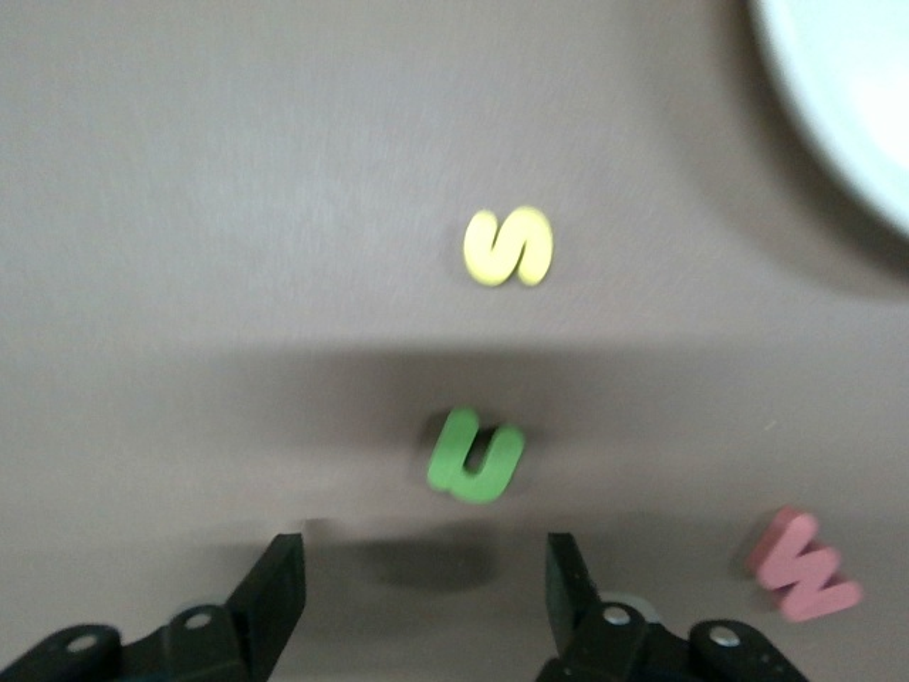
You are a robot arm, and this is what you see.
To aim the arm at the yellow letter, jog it 1.1 in to the right and 3.6 in up.
